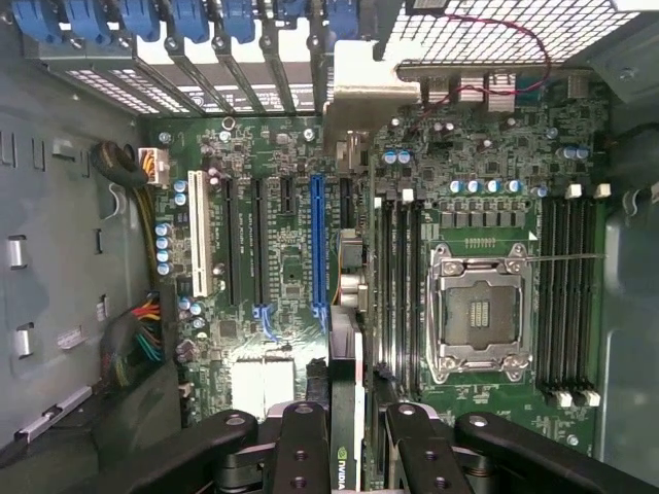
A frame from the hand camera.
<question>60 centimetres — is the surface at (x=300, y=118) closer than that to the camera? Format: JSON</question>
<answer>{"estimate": true}</answer>
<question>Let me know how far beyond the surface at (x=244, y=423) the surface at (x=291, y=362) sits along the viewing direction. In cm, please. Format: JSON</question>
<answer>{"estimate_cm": 19.5}</answer>
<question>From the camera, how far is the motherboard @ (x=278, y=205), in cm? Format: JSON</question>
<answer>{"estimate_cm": 28.5}</answer>
